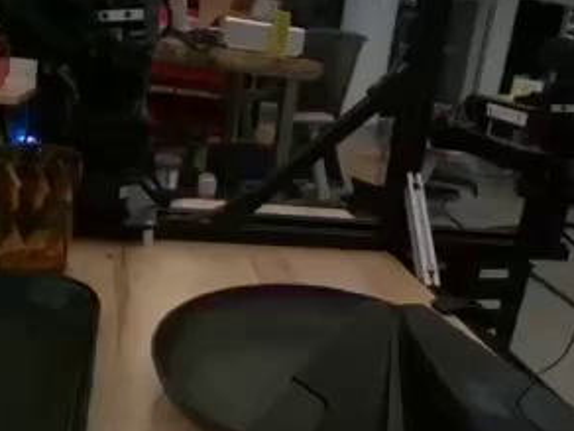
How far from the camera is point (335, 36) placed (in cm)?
238.1

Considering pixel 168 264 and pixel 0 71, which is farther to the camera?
pixel 0 71

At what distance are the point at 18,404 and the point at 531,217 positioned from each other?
0.672 meters

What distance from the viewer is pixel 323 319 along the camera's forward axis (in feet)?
1.862

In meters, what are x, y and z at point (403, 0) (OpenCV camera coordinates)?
(0.969, -1.760, 5.196)

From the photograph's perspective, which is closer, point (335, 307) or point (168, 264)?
point (335, 307)

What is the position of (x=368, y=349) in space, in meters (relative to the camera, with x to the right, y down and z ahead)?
(0.011, 0.018, 0.084)

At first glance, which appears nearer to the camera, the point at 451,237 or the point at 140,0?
the point at 140,0

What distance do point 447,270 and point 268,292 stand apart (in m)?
0.349

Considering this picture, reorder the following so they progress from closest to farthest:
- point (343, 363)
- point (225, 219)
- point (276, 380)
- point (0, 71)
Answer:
point (343, 363), point (276, 380), point (225, 219), point (0, 71)

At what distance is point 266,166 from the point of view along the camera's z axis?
2662 millimetres

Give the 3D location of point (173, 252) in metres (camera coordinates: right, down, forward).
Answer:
(-0.124, 0.042, 0.724)

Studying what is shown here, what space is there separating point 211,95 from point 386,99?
93.33 inches

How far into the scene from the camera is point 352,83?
2.537 metres

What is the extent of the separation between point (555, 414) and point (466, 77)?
5.332 m

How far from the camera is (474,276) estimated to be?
2.780ft

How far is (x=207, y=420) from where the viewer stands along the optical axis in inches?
15.97

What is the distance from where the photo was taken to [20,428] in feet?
1.297

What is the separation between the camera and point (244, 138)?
9.619 ft

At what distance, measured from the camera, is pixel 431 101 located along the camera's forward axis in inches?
29.88

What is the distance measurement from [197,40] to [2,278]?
6.093ft

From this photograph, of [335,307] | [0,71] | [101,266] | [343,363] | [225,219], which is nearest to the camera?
[343,363]

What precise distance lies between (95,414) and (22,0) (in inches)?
12.53
